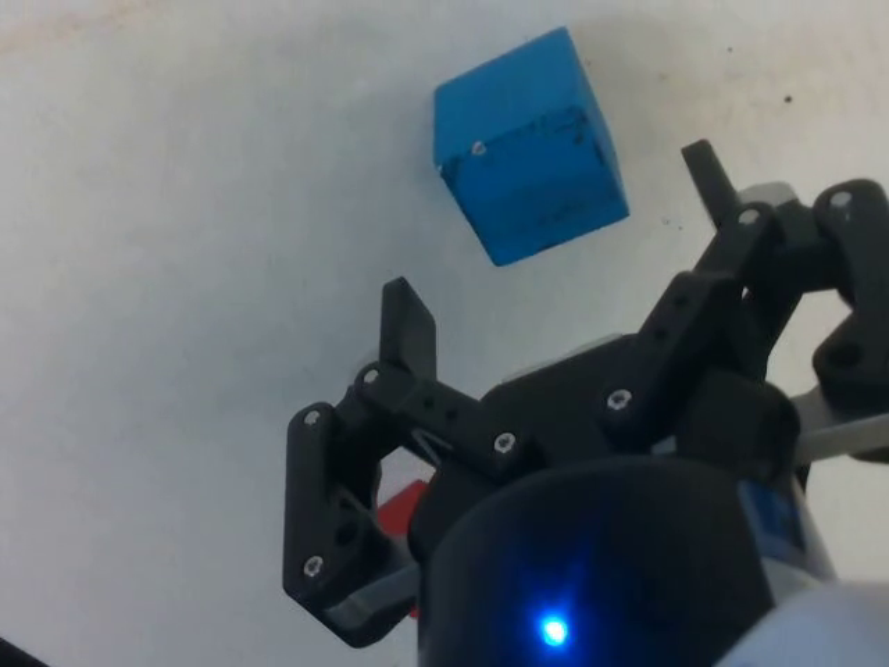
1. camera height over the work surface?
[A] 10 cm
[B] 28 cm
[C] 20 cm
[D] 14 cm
[B] 28 cm
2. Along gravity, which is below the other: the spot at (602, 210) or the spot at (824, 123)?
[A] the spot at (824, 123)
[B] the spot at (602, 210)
[A] the spot at (824, 123)
